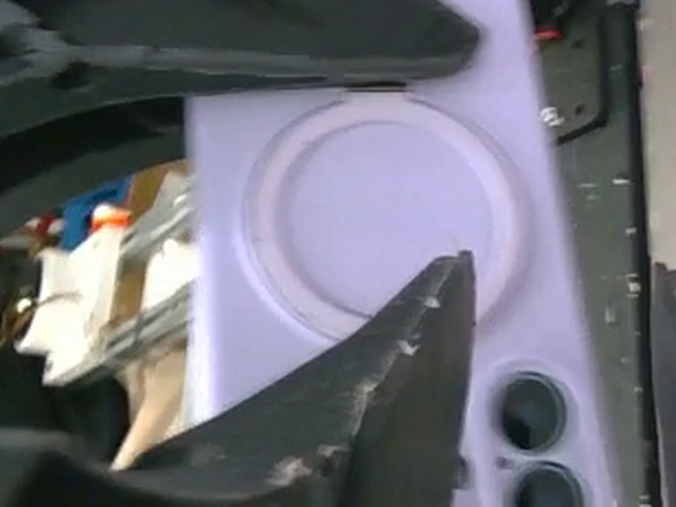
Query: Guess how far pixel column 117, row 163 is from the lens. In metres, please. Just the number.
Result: 0.217
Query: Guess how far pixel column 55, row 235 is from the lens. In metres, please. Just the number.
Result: 1.176
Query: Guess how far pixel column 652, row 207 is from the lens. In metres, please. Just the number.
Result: 0.441
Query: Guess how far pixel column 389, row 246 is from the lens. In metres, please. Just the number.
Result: 0.192
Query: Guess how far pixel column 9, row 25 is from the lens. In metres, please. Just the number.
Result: 0.182
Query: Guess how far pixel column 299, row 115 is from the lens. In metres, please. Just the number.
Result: 0.201
